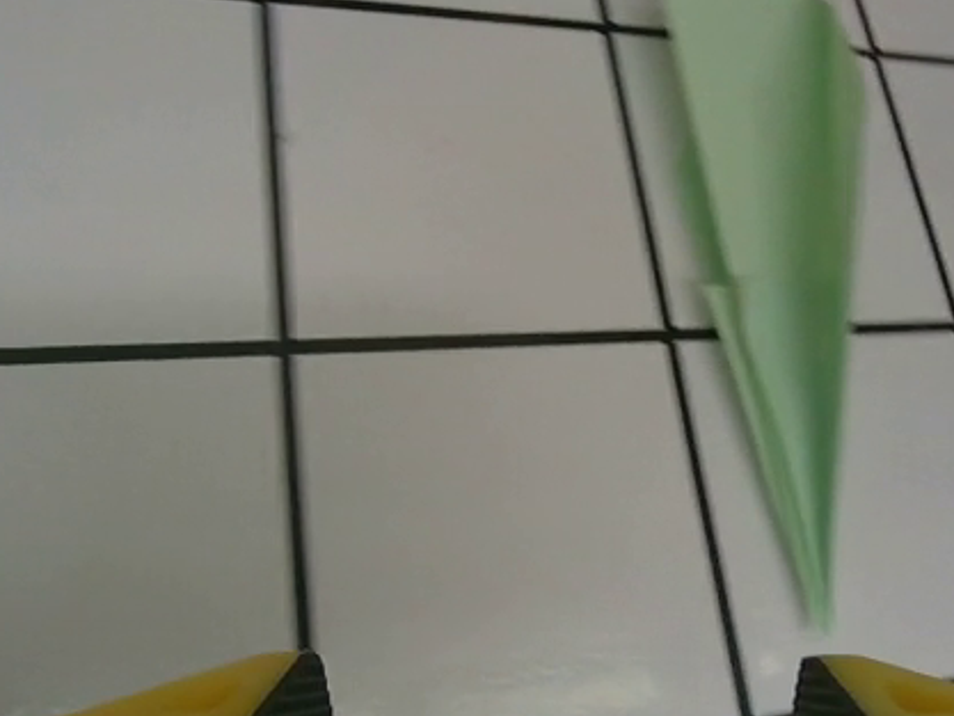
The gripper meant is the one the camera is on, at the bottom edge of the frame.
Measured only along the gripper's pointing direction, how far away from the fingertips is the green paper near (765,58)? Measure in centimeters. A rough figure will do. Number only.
24
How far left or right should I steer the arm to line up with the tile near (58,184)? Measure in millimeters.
115 left
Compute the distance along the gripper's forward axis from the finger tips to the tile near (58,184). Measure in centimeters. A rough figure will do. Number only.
13
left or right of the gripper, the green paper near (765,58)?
right
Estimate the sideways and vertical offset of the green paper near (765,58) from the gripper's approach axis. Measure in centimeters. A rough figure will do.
7 right, 3 up
